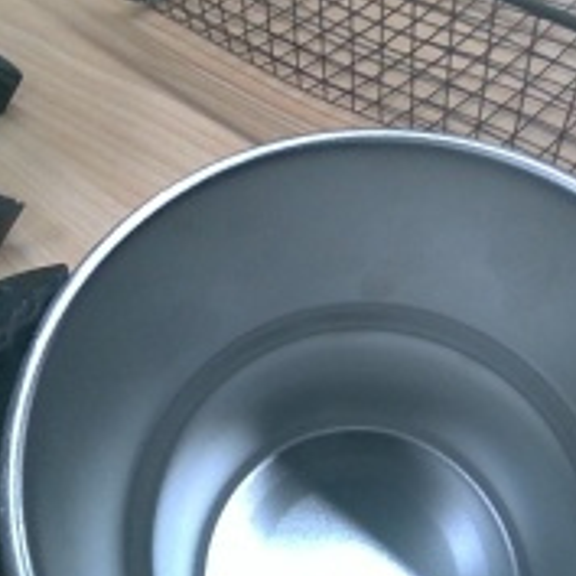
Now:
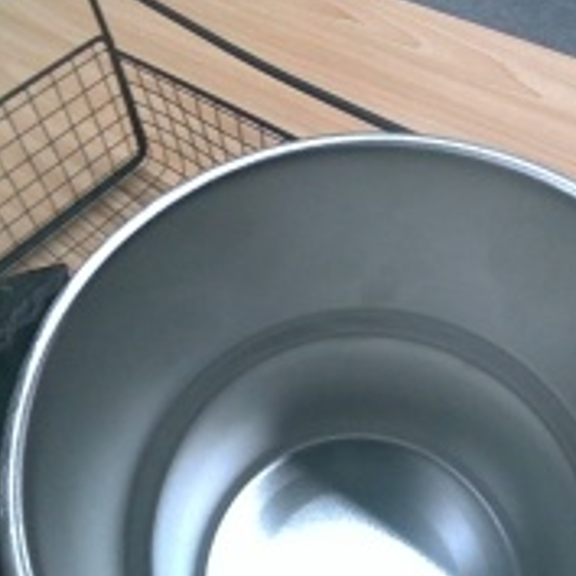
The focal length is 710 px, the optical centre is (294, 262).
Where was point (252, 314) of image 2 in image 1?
moved
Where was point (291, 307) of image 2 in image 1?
moved
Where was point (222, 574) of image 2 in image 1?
moved
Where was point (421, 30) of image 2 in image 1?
out of view
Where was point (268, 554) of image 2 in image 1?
moved
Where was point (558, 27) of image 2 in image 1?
out of view
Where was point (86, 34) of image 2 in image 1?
out of view
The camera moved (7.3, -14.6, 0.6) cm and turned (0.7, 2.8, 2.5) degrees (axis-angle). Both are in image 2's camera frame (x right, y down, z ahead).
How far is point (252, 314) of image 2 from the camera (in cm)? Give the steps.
Match in image 1: it moved, so can't triangulate
Depth by eye ≈ 9.3 cm
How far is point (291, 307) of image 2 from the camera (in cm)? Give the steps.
Match in image 1: it moved, so can't triangulate
Depth by eye ≈ 9.5 cm
